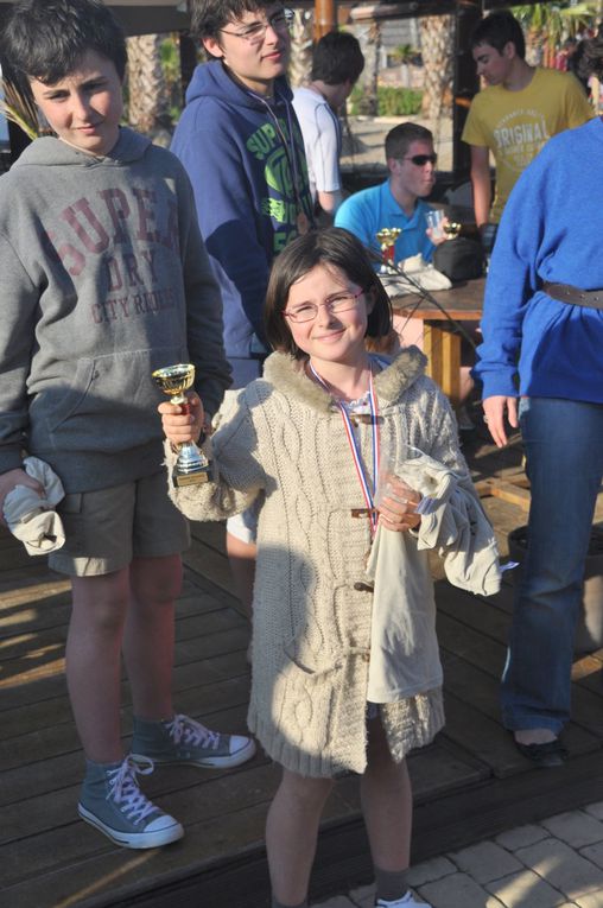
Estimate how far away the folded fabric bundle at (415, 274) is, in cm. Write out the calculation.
Opposite edges: (382, 284), (445, 275)
Actual span ≈ 28.0 cm
Span in pixels = √((445 − 382)² + (284 − 275)²) = 64 px
Focal length ≈ 1200 px
Distance from the camera = focal length × actual span / span in pixels = 1200 × 28.0 / 64 = 525.0 cm
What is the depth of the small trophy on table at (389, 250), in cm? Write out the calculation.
Opposite edges: (389, 228), (389, 273)
Actual span ≈ 20.1 cm
Span in pixels = 273 − 228 = 45 px
Distance from the camera = focal length × actual span / span in pixels = 1200 × 20.1 / 45 = 536.0 cm
